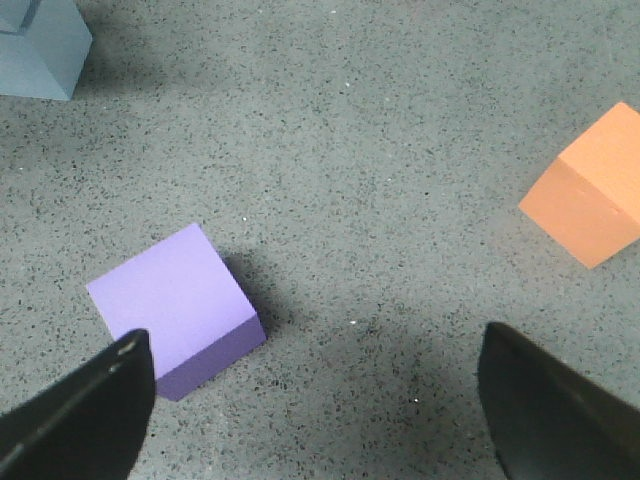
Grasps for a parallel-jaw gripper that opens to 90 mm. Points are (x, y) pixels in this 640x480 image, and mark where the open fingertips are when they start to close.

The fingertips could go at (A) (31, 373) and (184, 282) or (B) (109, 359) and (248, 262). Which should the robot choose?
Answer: B

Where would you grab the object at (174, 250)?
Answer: [[114, 361], [251, 274]]

